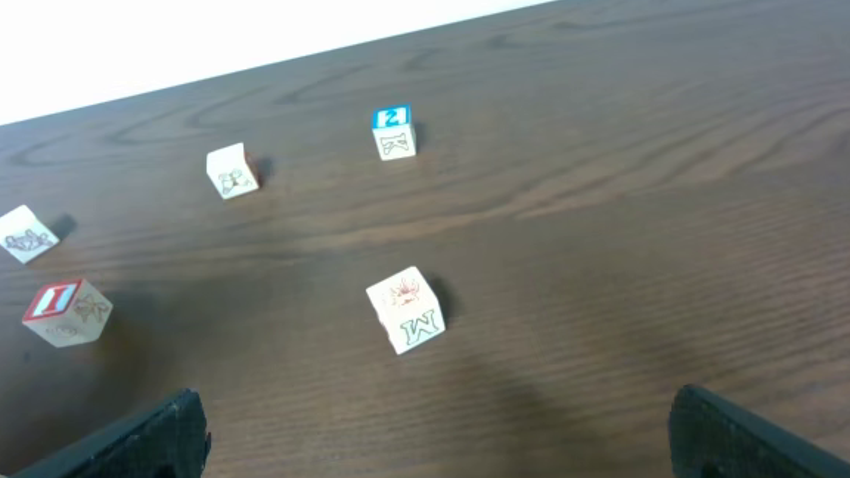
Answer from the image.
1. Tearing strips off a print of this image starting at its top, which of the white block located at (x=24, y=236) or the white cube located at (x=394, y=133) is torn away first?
The white cube.
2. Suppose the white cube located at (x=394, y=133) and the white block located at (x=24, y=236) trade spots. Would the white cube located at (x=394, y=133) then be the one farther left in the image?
Yes.
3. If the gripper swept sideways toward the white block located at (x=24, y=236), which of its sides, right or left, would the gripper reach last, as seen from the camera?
Left.
